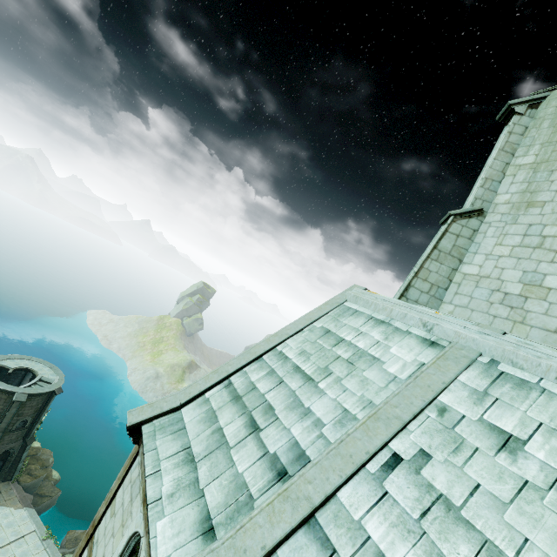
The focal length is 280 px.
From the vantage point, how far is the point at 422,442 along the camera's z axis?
14.6 ft

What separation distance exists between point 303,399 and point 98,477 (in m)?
60.0

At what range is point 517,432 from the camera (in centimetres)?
414

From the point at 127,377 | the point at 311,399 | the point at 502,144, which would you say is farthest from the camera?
the point at 127,377

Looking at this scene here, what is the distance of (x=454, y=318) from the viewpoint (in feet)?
22.0

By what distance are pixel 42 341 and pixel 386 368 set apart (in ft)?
288

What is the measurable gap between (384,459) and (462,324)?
3594 millimetres

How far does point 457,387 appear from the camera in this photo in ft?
16.7

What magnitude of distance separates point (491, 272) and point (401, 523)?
7074mm

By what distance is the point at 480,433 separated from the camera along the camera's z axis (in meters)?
4.30

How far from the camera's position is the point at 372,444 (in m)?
4.61

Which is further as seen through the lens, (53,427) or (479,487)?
(53,427)

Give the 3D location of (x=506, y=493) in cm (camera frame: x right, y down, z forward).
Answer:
(294, 276, 359)

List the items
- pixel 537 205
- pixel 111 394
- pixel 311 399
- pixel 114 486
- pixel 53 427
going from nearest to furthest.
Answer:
pixel 311 399 < pixel 114 486 < pixel 537 205 < pixel 53 427 < pixel 111 394

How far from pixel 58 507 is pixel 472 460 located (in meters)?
58.0

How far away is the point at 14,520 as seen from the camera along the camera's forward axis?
2481 centimetres

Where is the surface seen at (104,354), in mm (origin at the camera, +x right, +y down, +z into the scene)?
(-45043, 19756, 72250)

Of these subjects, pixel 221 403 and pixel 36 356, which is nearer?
pixel 221 403

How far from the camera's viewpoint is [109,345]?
75.1 m

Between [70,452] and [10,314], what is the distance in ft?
160

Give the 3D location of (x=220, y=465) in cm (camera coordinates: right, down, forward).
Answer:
(-110, 354, 528)

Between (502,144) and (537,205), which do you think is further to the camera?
(502,144)

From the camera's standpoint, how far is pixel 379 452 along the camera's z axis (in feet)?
14.9
